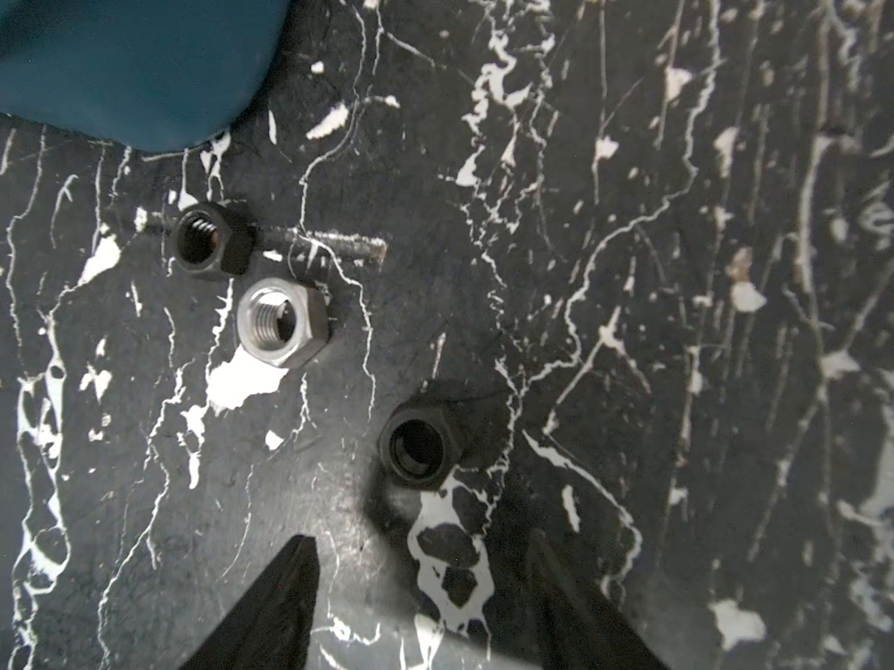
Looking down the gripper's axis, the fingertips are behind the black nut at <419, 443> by 2 cm.
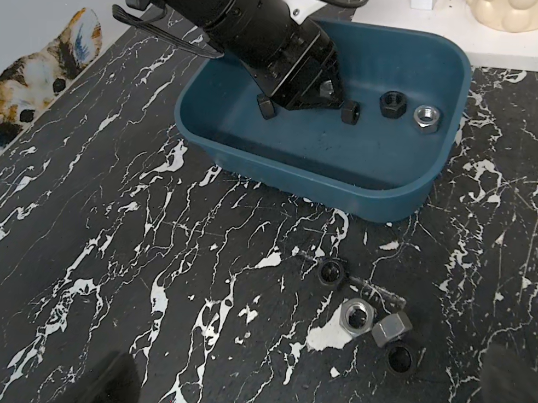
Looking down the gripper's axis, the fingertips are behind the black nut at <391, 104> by 29 cm.
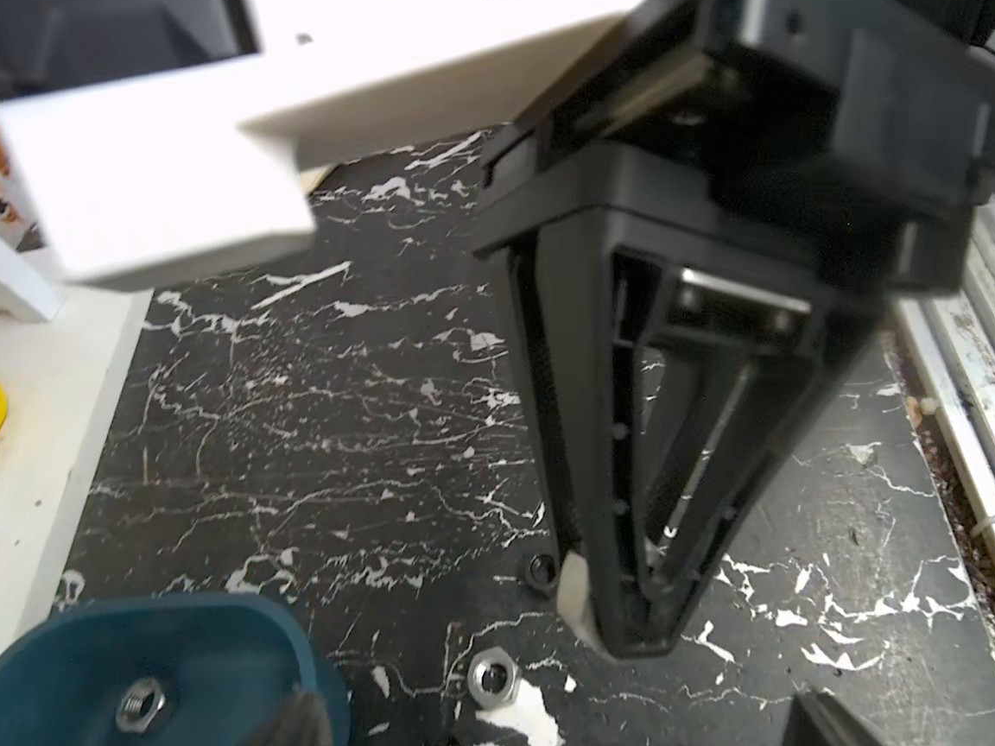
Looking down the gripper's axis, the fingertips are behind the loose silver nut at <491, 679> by 13 cm.
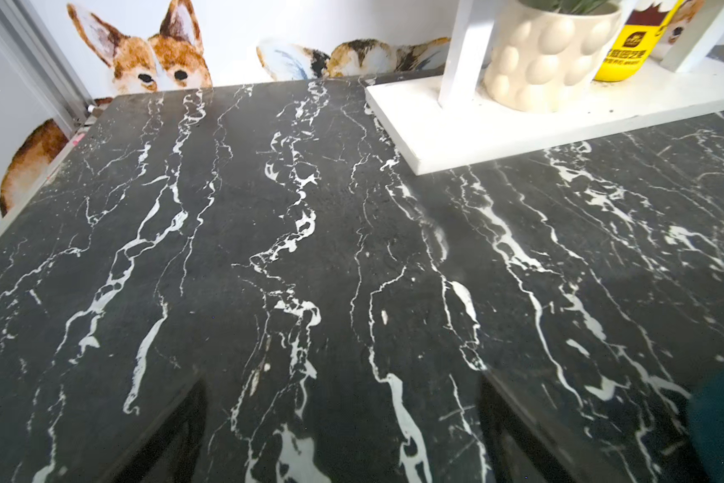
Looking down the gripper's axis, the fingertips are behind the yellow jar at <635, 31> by 29 cm.
